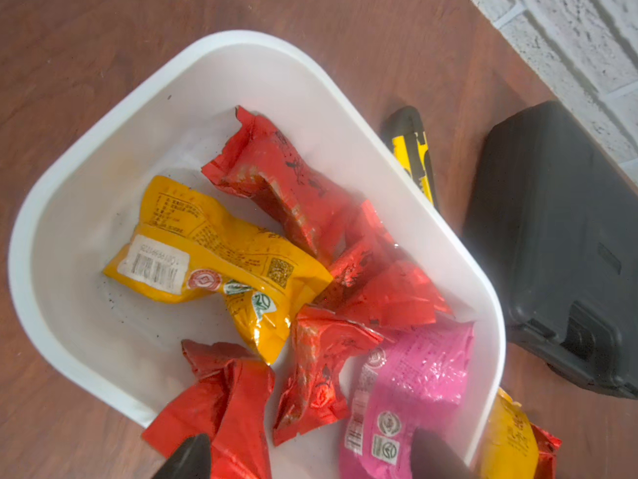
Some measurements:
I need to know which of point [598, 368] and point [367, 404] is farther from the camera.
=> Point [598, 368]
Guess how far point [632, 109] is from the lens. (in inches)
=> 17.0 inches
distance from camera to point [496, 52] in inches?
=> 14.5 inches
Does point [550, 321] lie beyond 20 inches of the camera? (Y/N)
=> N
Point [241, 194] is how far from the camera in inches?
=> 7.2 inches
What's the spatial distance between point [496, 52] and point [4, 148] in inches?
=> 17.0 inches
